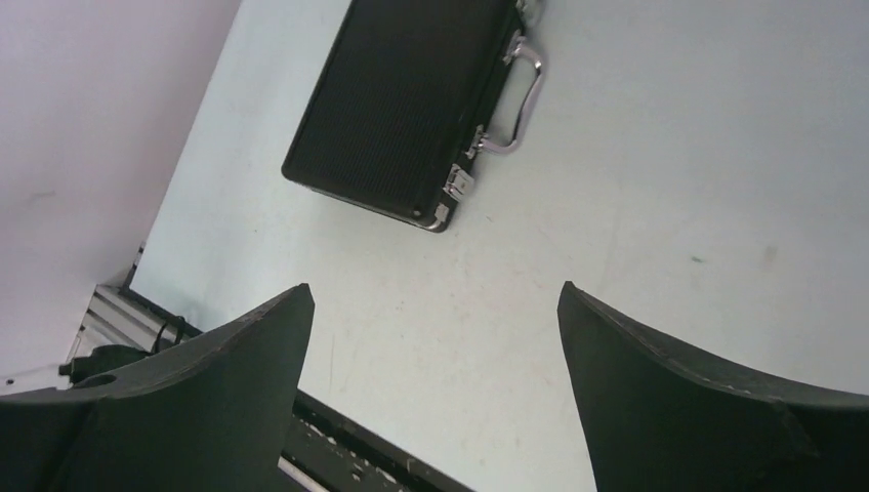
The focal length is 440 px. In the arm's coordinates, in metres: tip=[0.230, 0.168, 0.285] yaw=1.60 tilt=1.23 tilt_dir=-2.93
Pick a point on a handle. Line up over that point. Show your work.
Handle: at (520, 51)
Going straight down, the gripper lands at: (579, 345)
Gap right in the picture ≈ -0.028 m
Gap up in the picture ≈ 0.300 m
Picture right, in the arm's axes = (cos(yaw), sin(yaw)) = (cos(1.60), sin(1.60)) = (-0.029, 1.000)
Picture up, in the arm's axes = (-sin(yaw), cos(yaw)) = (-1.000, -0.029)
Move = gap right × picture right + gap up × picture up = -0.028 × (-0.029, 1.000) + 0.300 × (-1.000, -0.029) = (-0.299, -0.037) m
New position = tip + move = (0.230, 0.168) + (-0.299, -0.037) = (-0.069, 0.131) m
Length of the move = √((-0.299)² + (-0.037)²) = 0.301 m
Lined up to begin with (within 0.02 m)? 0.301 ≥ 0.02, so no
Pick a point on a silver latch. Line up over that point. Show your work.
Silver latch: at (460, 181)
Going straight down, the gripper lands at: (579, 345)
Gap right in the picture ≈ -0.093 m
Gap up in the picture ≈ 0.160 m
Picture right, in the arm's axes = (cos(yaw), sin(yaw)) = (cos(1.60), sin(1.60)) = (-0.029, 1.000)
Picture up, in the arm's axes = (-sin(yaw), cos(yaw)) = (-1.000, -0.029)
Move = gap right × picture right + gap up × picture up = -0.093 × (-0.029, 1.000) + 0.160 × (-1.000, -0.029) = (-0.157, -0.098) m
New position = tip + move = (0.230, 0.168) + (-0.157, -0.098) = (0.073, 0.070) m
Length of the move = √((-0.157)² + (-0.098)²) = 0.185 m
Lined up to begin with (within 0.02 m)? 0.185 ≥ 0.02, so no
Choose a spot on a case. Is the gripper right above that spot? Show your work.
Case: at (390, 140)
Going straight down, the gripper lands at: (579, 345)
Gap right in the picture ≈ -0.153 m
Gap up in the picture ≈ 0.203 m
Picture right, in the arm's axes = (cos(yaw), sin(yaw)) = (cos(1.60), sin(1.60)) = (-0.029, 1.000)
Picture up, in the arm's axes = (-sin(yaw), cos(yaw)) = (-1.000, -0.029)
Move = gap right × picture right + gap up × picture up = -0.153 × (-0.029, 1.000) + 0.203 × (-1.000, -0.029) = (-0.199, -0.159) m
New position = tip + move = (0.230, 0.168) + (-0.199, -0.159) = (0.031, 0.009) m
Length of the move = √((-0.199)² + (-0.159)²) = 0.255 m
Lined up (within 0.02 m)? 0.255 ≥ 0.02, so no
